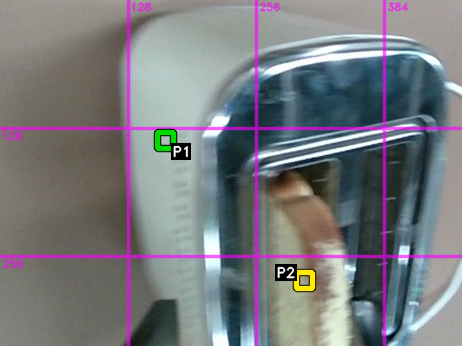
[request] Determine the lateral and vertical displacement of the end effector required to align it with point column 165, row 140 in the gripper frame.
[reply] 6.1 cm left and 5.6 cm up
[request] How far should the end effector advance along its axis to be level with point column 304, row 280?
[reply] 5.1 cm
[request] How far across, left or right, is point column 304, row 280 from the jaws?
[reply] 1.4 cm right
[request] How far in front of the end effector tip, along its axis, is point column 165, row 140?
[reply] 9.8 cm
